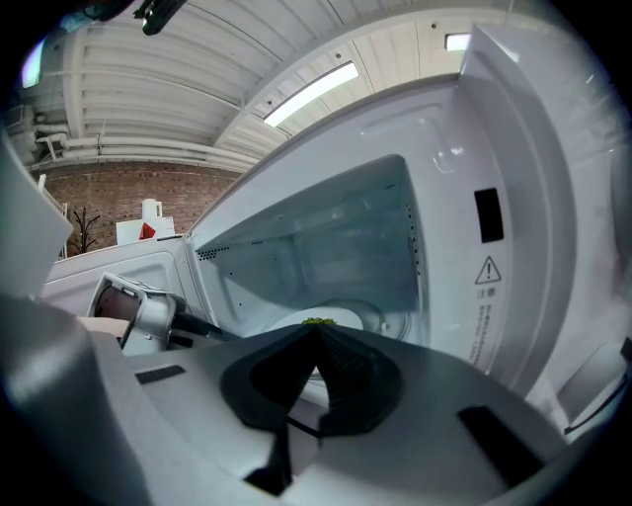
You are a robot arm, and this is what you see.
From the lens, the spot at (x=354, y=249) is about 0.33m away.
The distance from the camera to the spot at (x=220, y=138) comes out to 1.68m.
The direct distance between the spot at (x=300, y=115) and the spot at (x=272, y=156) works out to 2.76m.
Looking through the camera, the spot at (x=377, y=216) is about 0.29m away.
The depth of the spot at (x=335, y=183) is 0.08m.
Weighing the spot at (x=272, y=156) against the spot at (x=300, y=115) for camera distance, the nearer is the spot at (x=272, y=156).
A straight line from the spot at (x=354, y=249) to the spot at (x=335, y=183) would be 0.26m long.
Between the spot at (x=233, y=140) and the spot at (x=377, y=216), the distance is 2.88m.
